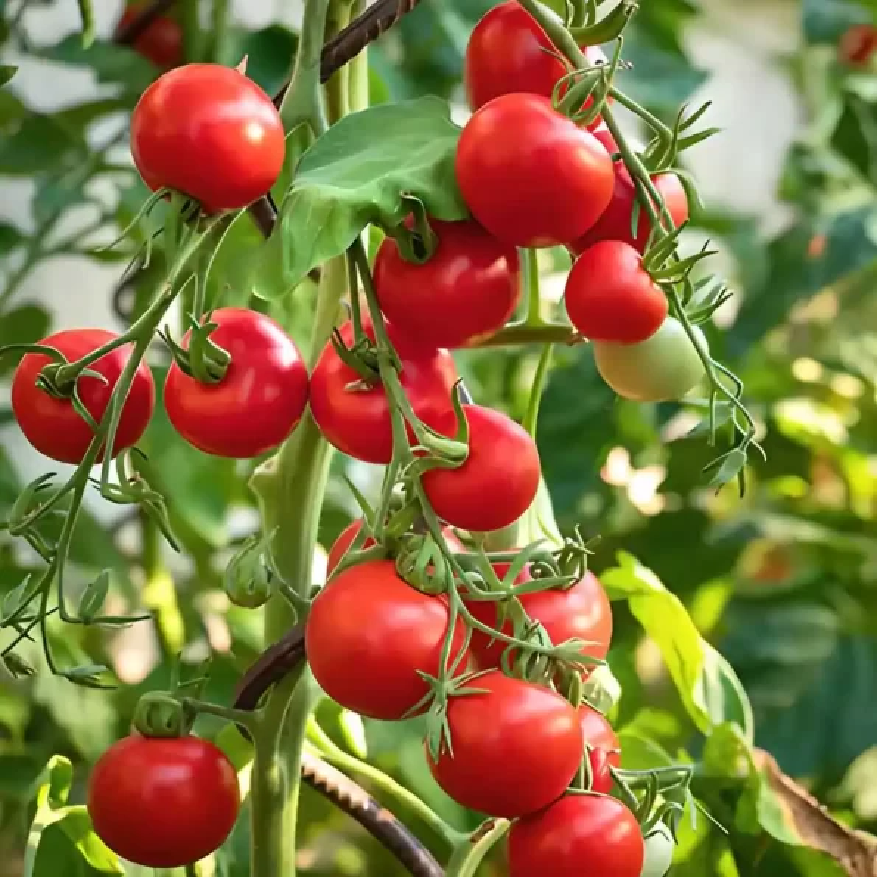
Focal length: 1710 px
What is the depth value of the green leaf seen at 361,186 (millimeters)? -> Close to 639 mm.
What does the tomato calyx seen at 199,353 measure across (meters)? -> 0.029 m wide.
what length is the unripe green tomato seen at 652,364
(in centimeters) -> I'd say 4.7 cm.
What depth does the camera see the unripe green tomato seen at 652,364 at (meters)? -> About 0.724 m.
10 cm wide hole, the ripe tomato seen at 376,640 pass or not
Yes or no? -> Yes
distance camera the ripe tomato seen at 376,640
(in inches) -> Roughly 25.0 in from the viewpoint.
